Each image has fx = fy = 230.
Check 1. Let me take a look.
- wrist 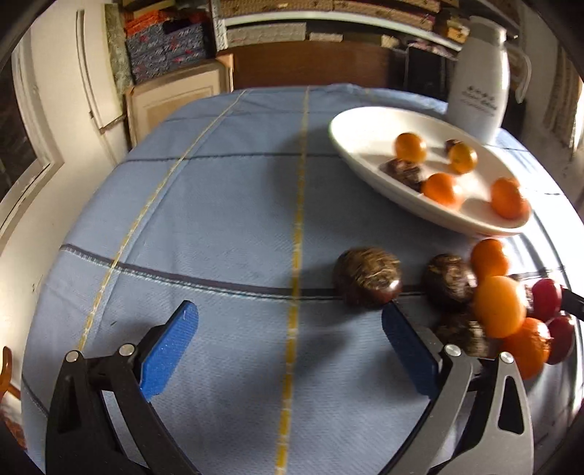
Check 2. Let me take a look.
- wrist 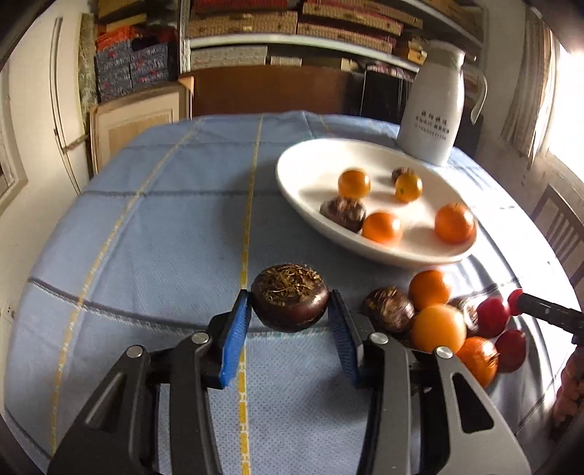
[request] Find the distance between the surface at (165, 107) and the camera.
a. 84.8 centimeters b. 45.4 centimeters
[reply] a. 84.8 centimeters
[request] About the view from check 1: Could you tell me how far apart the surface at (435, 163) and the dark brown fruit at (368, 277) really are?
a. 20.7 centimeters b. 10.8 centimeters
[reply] a. 20.7 centimeters
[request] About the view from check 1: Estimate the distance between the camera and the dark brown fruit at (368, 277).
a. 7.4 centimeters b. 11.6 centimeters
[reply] b. 11.6 centimeters
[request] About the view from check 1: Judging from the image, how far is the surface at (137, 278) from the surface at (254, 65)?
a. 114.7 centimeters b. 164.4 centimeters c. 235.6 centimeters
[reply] a. 114.7 centimeters
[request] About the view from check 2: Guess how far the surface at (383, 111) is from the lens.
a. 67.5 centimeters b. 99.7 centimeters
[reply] b. 99.7 centimeters
